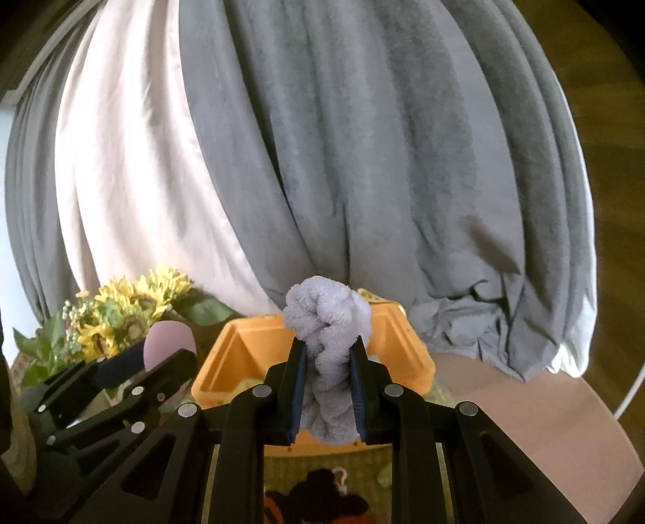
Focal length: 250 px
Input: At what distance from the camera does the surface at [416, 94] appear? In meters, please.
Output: Maybe 0.312 m.
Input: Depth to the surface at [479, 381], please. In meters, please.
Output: Somewhere near 0.369 m.
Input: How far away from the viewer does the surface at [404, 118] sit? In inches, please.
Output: Somewhere near 14.1 in.
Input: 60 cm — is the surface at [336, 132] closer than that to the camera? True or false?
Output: true
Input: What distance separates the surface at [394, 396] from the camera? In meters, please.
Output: It's 0.071 m away.
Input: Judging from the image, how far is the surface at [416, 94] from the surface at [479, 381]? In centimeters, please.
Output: Around 52.2 cm.
